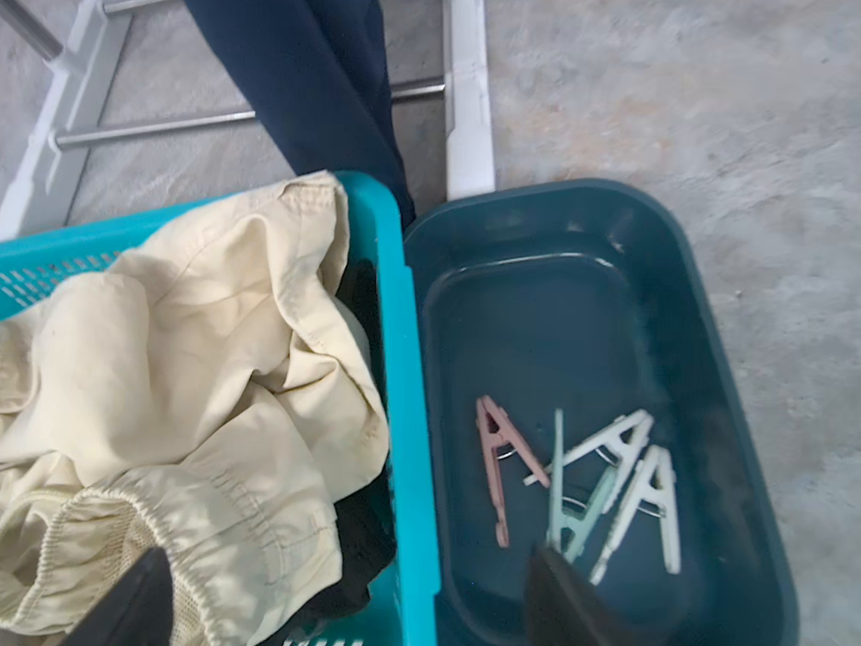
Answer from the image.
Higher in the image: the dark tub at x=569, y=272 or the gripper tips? the dark tub at x=569, y=272
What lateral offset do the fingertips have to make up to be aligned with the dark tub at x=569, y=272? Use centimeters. 14.0 cm right
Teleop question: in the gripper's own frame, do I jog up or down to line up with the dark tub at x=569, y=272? down
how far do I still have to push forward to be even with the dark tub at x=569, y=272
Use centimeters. 25.1 cm
